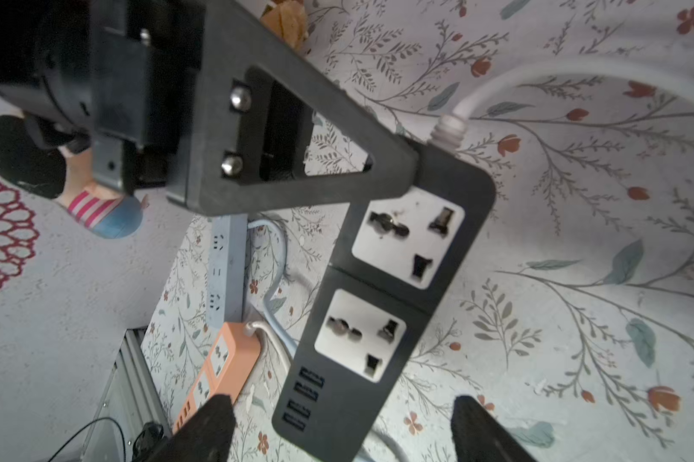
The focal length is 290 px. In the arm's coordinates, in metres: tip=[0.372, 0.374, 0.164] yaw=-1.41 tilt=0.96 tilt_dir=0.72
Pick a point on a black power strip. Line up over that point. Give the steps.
Black power strip: at (383, 310)
Where the gripper would land: (466, 380)
Gap right in the image: about 0.001 m
Gap up in the image: about 0.034 m
Image right, in the arm's axes = (cos(yaw), sin(yaw)) = (cos(-1.41), sin(-1.41)) = (0.160, -0.987)
Image up, in the arm's axes = (-sin(yaw), cos(yaw)) = (0.987, 0.160)
Move = gap right * image right + gap up * image up = 0.001 * (0.160, -0.987) + 0.034 * (0.987, 0.160) = (0.034, 0.004) m
Goal = tip + move = (0.372, 0.374) + (0.034, 0.004) = (0.406, 0.378) m
Length of the move = sqrt(0.034^2 + 0.004^2) = 0.034 m
Already lined up (within 0.02 m)? 0.034 >= 0.02, so no
